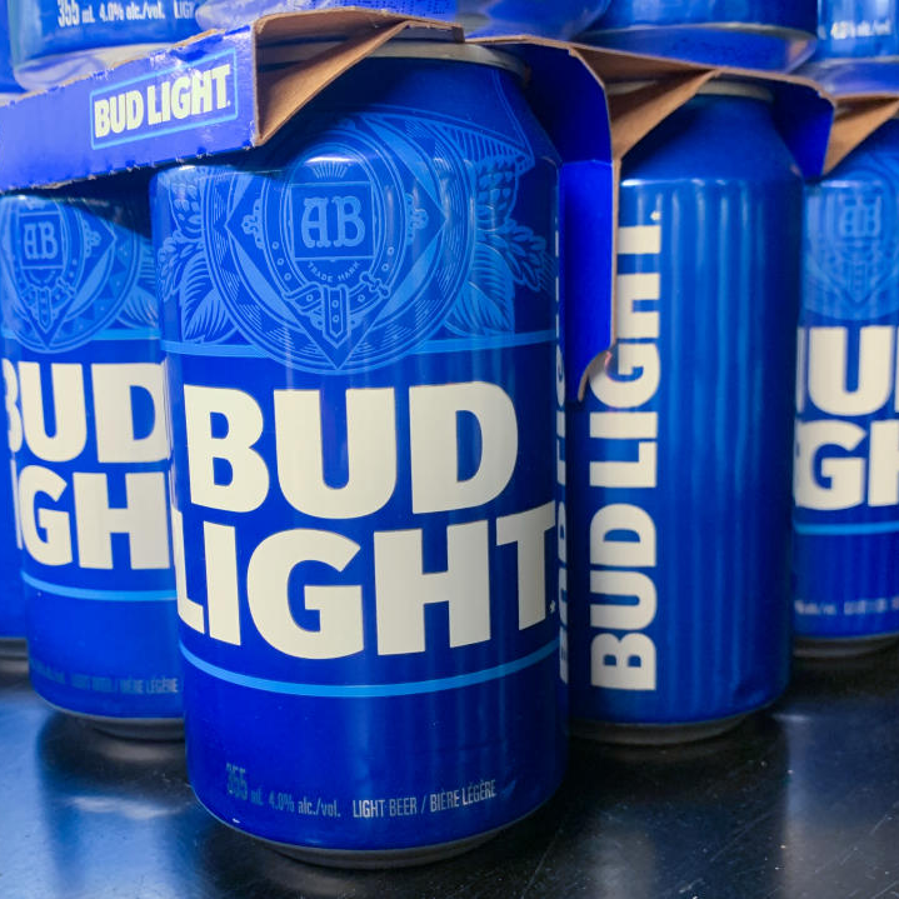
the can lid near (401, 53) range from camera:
10.9 inches
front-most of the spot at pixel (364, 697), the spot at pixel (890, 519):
The spot at pixel (364, 697)
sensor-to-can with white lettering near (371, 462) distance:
11.0 inches
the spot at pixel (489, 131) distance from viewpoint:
11.0 inches
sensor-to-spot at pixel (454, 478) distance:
11.1 inches
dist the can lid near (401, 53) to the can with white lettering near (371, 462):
2.5 inches
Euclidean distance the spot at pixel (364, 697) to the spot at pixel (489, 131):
3.6 inches
